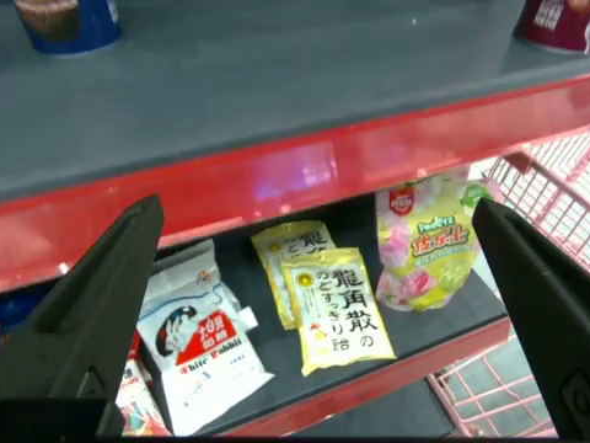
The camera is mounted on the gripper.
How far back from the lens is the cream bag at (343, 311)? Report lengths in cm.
Somewhere near 57.9cm.

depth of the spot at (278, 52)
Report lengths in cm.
29.3cm, roughly.

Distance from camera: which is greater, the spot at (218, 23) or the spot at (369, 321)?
The spot at (369, 321) is the farther one.

